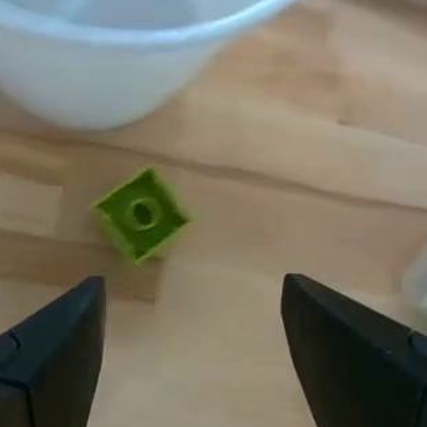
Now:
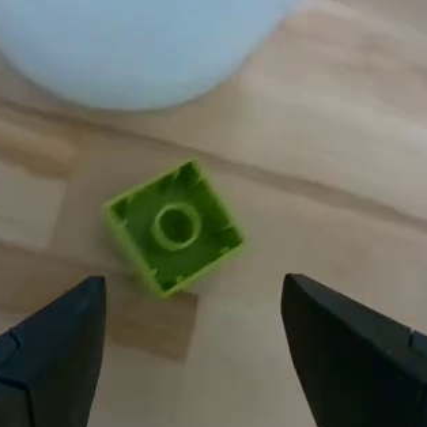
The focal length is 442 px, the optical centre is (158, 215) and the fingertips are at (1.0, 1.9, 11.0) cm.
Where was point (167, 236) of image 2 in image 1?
[138, 221]
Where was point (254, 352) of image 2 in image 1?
[204, 293]
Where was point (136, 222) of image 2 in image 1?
[115, 213]
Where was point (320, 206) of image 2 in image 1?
[244, 186]
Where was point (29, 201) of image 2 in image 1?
[36, 204]
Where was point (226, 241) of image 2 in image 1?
[178, 220]
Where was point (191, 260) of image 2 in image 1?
[155, 235]
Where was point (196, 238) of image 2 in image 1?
[158, 220]
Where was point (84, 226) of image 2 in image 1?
[78, 218]
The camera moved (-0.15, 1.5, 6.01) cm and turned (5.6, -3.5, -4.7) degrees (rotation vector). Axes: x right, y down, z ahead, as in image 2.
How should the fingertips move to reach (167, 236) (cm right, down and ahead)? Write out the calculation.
Same point in image 1: (138, 221)
Lens distortion: small
Corrected for the turn = (138, 221) rotated by (-5.6, 3.5, 4.7) degrees = (163, 264)
Parallax in y = 264 - 236 = 28 px
Pixels from centre = 264 - 215 = 49 px
Depth = (focal length * move down - pixels from centre * move ahead) / parallax = (442 * 1.5 - 49 * 6.01) / 28 = (663 - 294.49) / 28 = 368.51 / 28 = 13.2 cm
Right of the camera = (x - centre x) * depth / focal length = (167 - 158) * 13.2 / 442 = 0.3 cm
Down from the camera = (y - centre y) * depth / focal length = (236 - 215) * 13.2 / 442 = 0.6 cm
Offset = (right, down, depth) - fingertips = (0.3, 0.6, 13.2) - (1.0, 1.9, 11.0) = (-0.7, -1.3, 2.2) cm
Would the fingertips close on that exact spot? no
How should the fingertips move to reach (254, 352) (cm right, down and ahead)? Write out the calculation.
Same point in image 1: (204, 293)
Lens distortion: small
Corrected for the turn = (204, 293) rotated by (-5.6, 3.5, 4.7) degrees = (224, 344)
Parallax in x = 224 - 254 = -30 px
Pixels from centre = 224 - 158 = 66 px
Depth = (focal length * move right - pixels from centre * move ahead) / parallax = (442 * (-0.15) - 66 * 6.01) / (-30) = (-66.3 - 396.66) / (-30) = -462.96 / (-30) = 15.4 cm
Right of the camera = (x - centre x) * depth / focal length = (254 - 158) * 15.4 / 442 = 3.3 cm
Down from the camera = (y - centre y) * depth / focal length = (352 - 215) * 15.4 / 442 = 4.8 cm
Offset = (right, down, depth) - fingertips = (3.3, 4.8, 15.4) - (1.0, 1.9, 11.0) = (2.3, 2.9, 4.4) cm
Would the fingertips close on that exact spot? no
